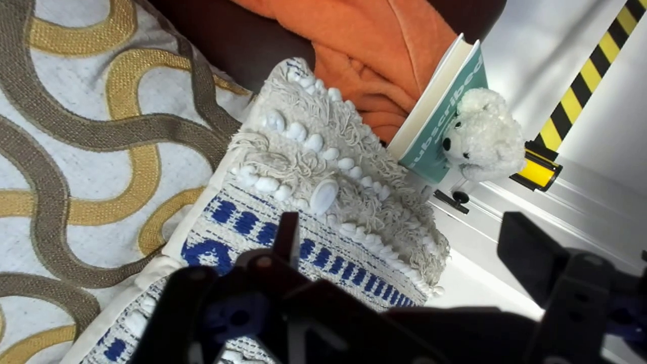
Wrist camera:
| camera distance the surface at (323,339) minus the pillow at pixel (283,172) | -0.211m. |
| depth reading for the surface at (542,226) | 1.348m. |
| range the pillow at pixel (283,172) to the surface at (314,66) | 0.167m. |
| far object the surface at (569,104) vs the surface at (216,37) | The surface at (569,104). |
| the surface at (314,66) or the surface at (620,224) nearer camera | The surface at (314,66). |
